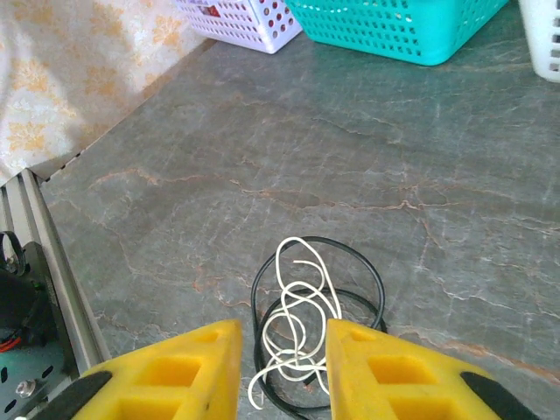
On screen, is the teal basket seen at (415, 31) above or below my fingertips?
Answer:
above
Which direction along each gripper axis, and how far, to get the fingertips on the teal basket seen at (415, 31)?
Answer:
115 mm right, 81 mm up, 266 mm forward
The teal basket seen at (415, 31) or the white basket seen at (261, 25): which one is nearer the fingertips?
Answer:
teal basket
